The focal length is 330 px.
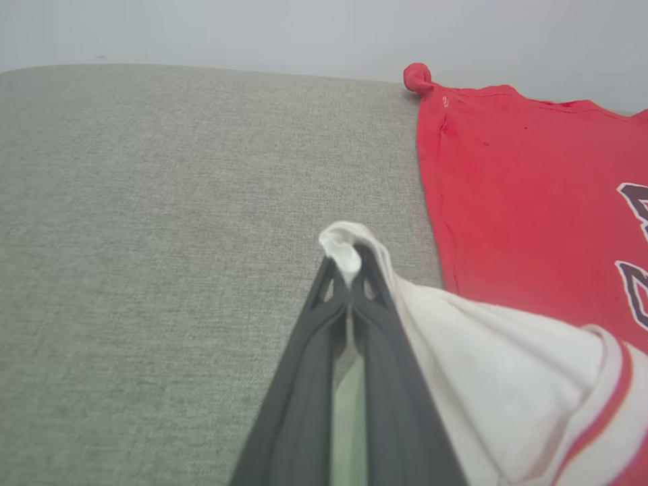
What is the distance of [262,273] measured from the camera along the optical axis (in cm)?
16.4

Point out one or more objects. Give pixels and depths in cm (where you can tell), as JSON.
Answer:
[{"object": "pale wall", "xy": [204, 33], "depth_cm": 48.3}, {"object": "pinched cloth", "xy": [343, 253]}]

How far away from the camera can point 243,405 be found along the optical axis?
129mm

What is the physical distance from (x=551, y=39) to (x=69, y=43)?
724 millimetres

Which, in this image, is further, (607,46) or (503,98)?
(607,46)

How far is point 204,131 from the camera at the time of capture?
0.247 m

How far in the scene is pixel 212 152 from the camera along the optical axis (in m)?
0.229

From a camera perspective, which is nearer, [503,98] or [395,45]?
[503,98]

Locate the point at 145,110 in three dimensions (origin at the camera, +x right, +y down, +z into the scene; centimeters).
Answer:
(-13.9, -10.4, 26.9)

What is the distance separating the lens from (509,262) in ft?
0.554

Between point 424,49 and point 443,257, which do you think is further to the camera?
point 424,49

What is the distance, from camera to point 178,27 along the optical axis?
48.0 centimetres

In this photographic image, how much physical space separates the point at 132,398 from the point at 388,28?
1.694 ft

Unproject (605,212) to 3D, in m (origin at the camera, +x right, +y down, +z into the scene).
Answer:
(0.189, -0.020, 0.197)

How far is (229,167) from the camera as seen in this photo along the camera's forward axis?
217mm

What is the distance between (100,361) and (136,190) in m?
0.102

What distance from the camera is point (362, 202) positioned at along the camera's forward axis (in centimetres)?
19.7

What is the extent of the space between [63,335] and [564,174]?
311 mm
